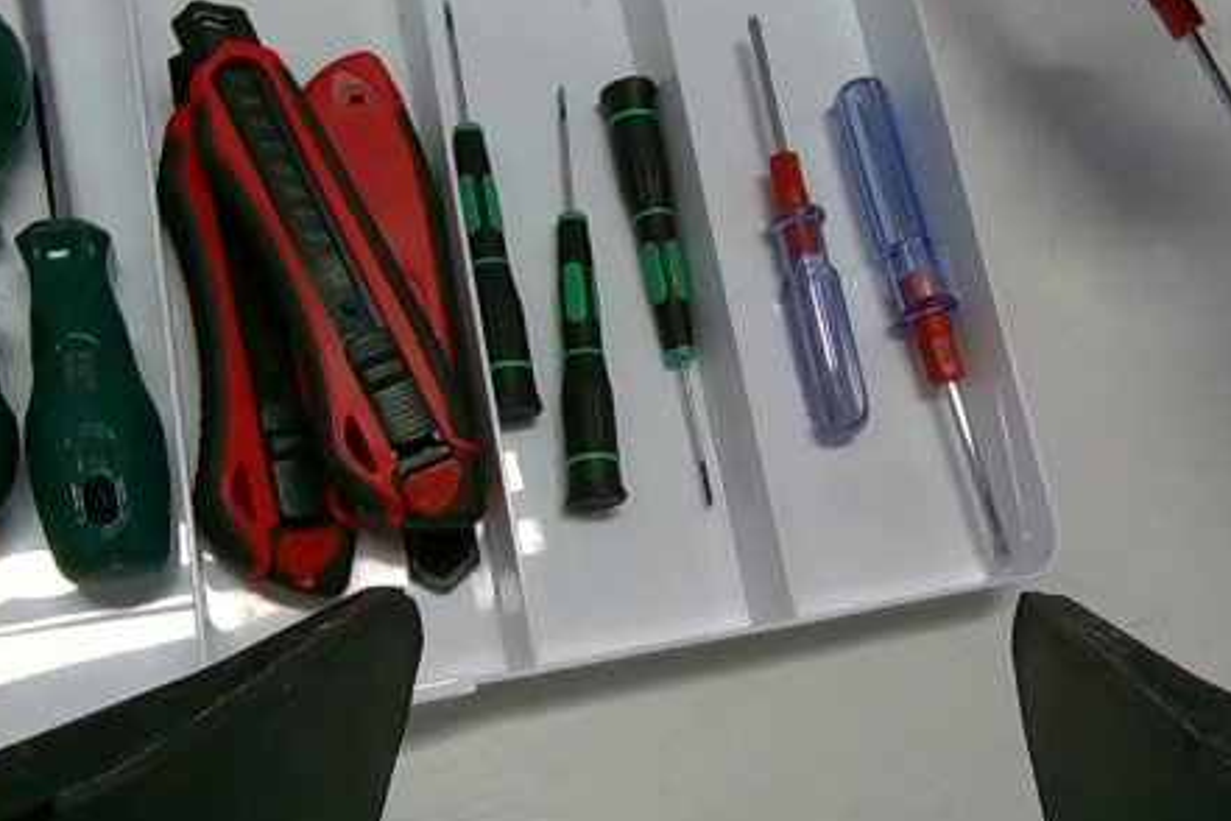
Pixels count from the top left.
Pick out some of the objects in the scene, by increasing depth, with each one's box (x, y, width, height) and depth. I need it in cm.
1. red black utility knife: [156, 106, 199, 489]; 28.4 cm
2. red black utility knife: [304, 53, 176, 539]; 32.2 cm
3. black green precision screwdriver: [555, 87, 70, 427]; 32.9 cm
4. black green precision screwdriver: [444, 0, 98, 424]; 33.0 cm
5. black green precision screwdriver: [600, 75, 115, 430]; 36.8 cm

